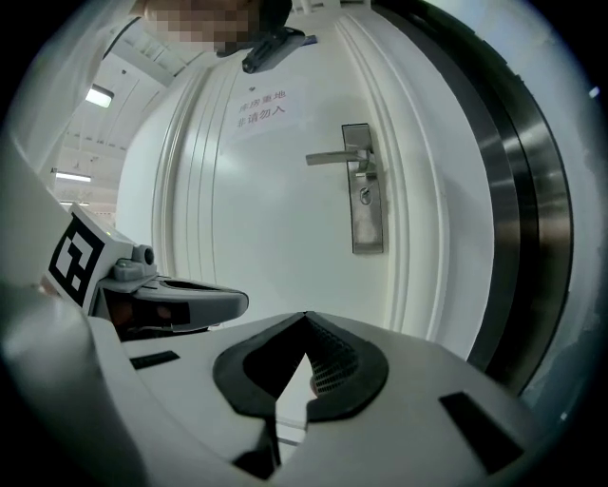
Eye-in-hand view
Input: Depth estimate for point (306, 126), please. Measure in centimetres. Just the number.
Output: 34.5
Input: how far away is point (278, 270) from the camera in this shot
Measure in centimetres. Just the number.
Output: 36.8
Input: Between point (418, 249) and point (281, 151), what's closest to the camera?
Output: point (418, 249)
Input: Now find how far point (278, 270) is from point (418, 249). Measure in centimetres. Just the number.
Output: 32.7
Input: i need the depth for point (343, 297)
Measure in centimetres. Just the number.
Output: 32.4
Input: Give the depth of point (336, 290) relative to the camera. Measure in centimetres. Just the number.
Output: 32.8
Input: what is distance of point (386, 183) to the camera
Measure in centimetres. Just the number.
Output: 29.3
